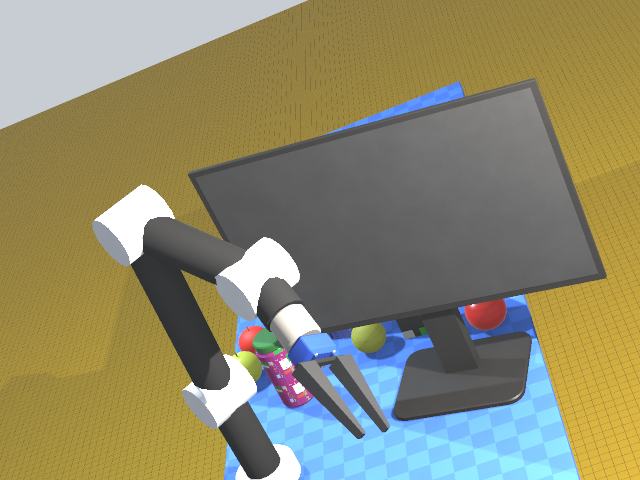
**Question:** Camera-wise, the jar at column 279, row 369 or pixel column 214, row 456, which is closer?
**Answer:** jar at column 279, row 369

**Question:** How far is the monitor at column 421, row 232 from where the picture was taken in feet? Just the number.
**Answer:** 5.8

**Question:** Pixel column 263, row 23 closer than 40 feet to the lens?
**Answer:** Yes.

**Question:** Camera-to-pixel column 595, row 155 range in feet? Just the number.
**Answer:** 12.8

